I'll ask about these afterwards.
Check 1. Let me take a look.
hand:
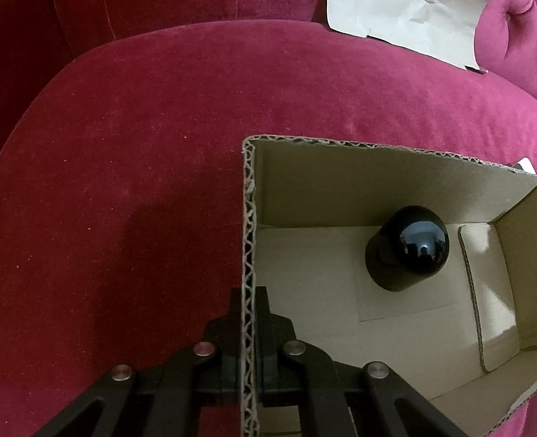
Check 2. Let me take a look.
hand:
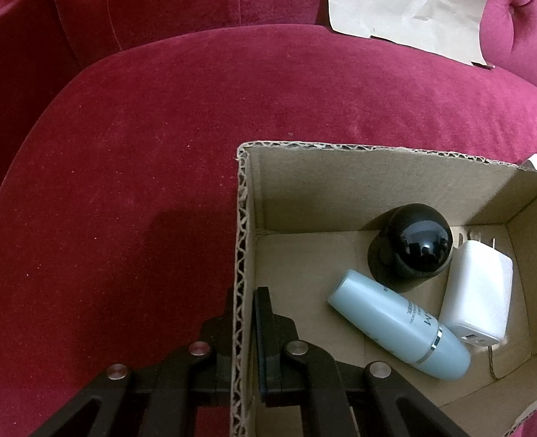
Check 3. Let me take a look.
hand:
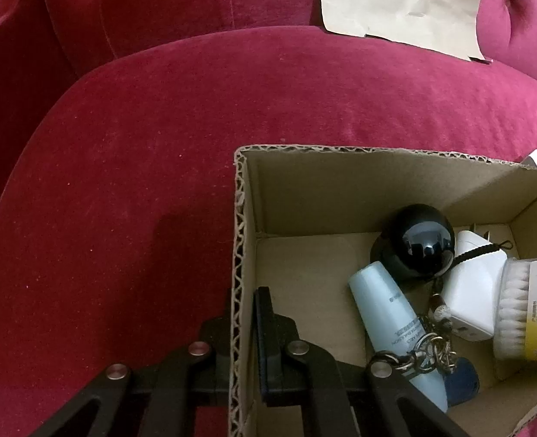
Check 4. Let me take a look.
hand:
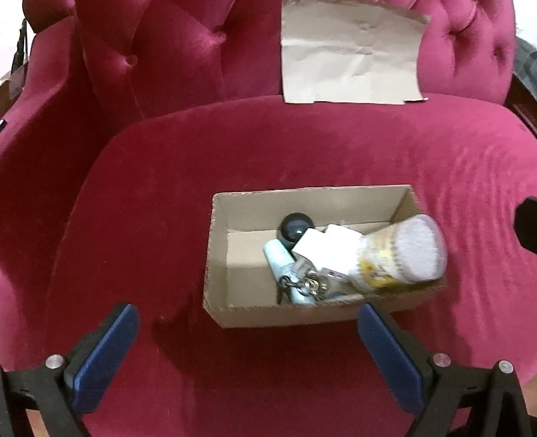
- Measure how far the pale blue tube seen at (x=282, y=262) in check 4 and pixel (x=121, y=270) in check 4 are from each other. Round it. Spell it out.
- eight inches
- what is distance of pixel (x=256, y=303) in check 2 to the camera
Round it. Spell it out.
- four inches
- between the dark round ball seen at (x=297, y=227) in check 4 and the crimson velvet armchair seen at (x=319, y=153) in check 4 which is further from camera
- the crimson velvet armchair
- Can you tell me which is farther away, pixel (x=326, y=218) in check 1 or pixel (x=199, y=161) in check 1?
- pixel (x=199, y=161) in check 1
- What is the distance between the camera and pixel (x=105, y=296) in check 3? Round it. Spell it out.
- five inches
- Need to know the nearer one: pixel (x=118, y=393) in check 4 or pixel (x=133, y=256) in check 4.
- pixel (x=118, y=393) in check 4
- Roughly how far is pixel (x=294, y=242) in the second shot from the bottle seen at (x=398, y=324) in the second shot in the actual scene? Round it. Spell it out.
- three inches
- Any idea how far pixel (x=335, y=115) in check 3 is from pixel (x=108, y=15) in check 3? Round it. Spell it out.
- fourteen inches
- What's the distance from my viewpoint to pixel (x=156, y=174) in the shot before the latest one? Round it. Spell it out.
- seven inches
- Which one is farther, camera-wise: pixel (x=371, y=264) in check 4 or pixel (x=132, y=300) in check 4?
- pixel (x=132, y=300) in check 4
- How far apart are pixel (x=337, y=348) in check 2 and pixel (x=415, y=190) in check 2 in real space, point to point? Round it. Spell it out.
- three inches
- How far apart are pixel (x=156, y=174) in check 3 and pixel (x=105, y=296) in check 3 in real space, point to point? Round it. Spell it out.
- four inches
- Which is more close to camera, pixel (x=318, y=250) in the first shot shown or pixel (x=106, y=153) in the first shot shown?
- pixel (x=318, y=250) in the first shot shown
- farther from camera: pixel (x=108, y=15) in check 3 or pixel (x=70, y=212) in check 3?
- pixel (x=108, y=15) in check 3
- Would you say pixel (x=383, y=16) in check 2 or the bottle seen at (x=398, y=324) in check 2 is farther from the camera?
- pixel (x=383, y=16) in check 2
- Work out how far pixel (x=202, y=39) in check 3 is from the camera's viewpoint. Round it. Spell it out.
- eleven inches
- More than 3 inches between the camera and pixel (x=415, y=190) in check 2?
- yes
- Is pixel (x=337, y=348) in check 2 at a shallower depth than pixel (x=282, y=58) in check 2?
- yes
